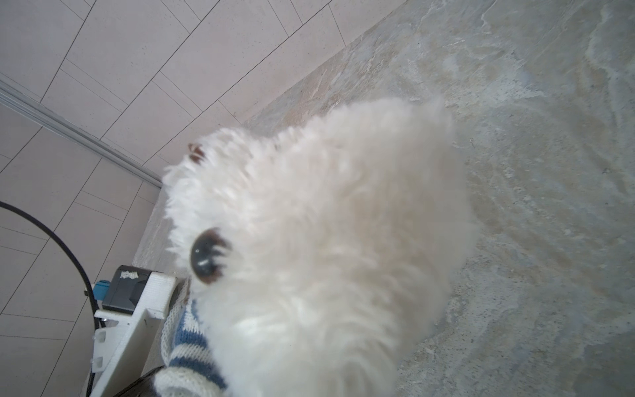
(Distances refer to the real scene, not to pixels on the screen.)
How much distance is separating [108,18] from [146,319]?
0.603 metres

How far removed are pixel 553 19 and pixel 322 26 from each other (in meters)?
0.369

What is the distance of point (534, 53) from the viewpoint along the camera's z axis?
23.9cm

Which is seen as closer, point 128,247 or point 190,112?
point 190,112

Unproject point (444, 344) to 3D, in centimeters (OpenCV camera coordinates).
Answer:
(11.1, 9.8, 17.8)

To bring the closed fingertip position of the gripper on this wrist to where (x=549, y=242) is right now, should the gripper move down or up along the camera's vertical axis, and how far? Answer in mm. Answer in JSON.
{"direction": "up", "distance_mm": 31}

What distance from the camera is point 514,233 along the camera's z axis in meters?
0.183

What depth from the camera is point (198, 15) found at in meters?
0.456

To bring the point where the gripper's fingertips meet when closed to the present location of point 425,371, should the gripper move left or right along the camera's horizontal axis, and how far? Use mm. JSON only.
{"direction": "right", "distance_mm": 96}

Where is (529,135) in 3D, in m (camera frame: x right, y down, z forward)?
(0.208, -0.069, 0.209)

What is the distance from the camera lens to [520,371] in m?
0.150

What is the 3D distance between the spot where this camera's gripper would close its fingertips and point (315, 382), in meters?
0.033

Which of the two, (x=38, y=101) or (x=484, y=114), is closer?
(x=484, y=114)

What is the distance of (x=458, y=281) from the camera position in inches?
7.49

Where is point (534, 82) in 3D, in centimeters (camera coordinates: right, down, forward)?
(23.0, -12.4, 22.6)

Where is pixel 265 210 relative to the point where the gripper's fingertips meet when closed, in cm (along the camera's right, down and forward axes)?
(-1.2, -5.1, -2.2)

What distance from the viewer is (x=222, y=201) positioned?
78mm

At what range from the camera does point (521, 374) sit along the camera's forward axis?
149mm

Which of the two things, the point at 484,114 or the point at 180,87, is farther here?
the point at 180,87

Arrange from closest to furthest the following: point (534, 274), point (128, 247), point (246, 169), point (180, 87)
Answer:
point (246, 169) < point (534, 274) < point (180, 87) < point (128, 247)

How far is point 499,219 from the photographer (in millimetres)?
193

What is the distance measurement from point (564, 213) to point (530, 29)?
21.8 centimetres

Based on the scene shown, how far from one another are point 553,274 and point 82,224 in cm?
91.3

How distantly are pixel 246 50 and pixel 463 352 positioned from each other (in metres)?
0.611

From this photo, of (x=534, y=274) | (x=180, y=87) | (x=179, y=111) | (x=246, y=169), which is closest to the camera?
(x=246, y=169)

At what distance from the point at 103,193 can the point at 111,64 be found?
34.7cm

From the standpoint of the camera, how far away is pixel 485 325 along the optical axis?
17.0 cm
